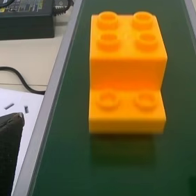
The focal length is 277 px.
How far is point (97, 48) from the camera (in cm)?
11.7
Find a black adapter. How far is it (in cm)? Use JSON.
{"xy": [16, 15], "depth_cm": 30.7}
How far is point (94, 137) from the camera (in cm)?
12.7
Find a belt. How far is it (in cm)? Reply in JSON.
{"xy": [138, 192], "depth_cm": 10.6}
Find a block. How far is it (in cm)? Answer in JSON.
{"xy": [125, 71], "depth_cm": 11.8}
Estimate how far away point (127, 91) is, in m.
0.12
